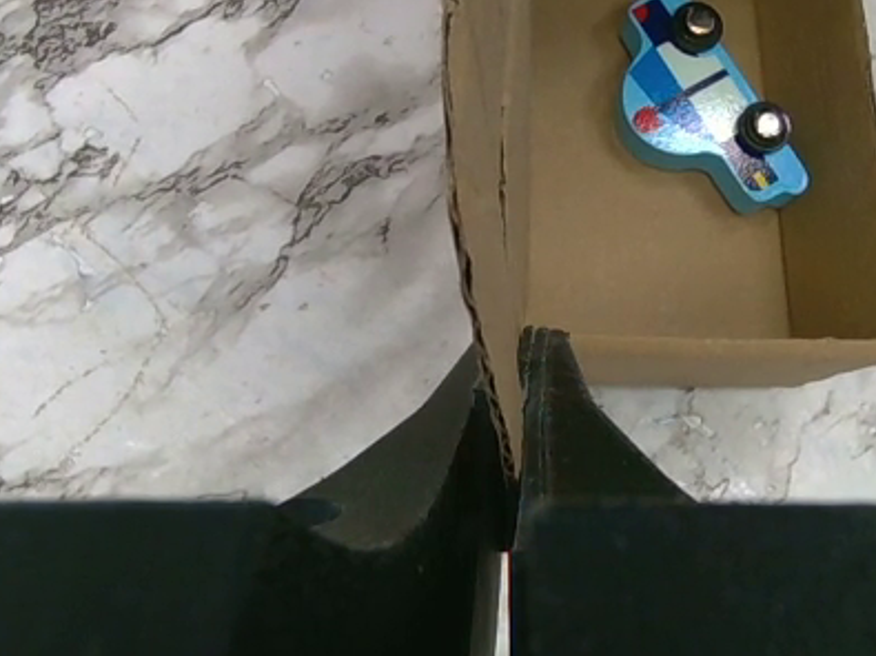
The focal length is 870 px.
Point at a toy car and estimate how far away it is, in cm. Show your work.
Location: (693, 114)
Edges: (628, 15), (760, 209)
Apparent size = √((760 - 628)² + (209 - 15)²) = 235 px
True size ≈ 7.4 cm
Depth = focal length × true size / apparent size = 870 × 7.4 / 235 = 27.4 cm
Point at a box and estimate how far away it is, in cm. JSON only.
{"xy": [673, 291], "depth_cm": 27.0}
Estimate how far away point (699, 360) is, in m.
0.218
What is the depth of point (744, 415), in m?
0.272
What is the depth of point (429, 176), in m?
0.270
